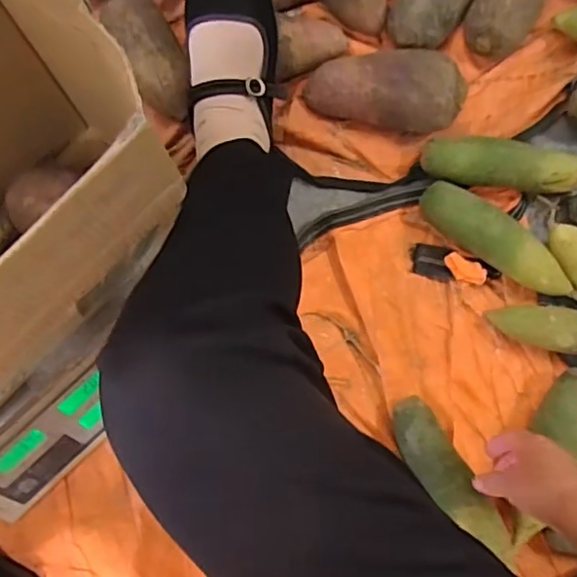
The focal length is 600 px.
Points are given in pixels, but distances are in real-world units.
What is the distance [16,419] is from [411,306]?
17.15 inches

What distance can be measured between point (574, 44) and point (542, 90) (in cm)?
6.8

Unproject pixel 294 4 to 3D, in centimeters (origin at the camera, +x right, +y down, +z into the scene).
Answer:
(0.6, -32.0, 68.2)

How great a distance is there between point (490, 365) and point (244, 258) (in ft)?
1.308

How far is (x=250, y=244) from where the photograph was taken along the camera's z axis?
41.7cm

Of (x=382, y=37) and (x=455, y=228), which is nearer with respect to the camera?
(x=455, y=228)

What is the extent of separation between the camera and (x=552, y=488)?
48.4 cm

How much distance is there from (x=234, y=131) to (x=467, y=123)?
0.312 metres

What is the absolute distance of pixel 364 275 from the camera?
677 mm

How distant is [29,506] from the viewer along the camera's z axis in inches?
24.58

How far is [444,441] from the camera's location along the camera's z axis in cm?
62.7

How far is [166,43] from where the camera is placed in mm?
631

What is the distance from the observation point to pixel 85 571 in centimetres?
62.9

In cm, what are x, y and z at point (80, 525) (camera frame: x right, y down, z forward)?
(-22.3, 25.4, 62.6)

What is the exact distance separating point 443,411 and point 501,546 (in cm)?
15.0

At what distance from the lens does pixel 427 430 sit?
2.046 ft

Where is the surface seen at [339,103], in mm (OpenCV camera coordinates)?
(55, -203, 663)

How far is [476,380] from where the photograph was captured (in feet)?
2.246

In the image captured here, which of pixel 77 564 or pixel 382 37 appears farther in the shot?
pixel 382 37

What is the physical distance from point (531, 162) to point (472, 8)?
18.6 centimetres

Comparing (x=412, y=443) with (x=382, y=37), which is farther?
(x=382, y=37)
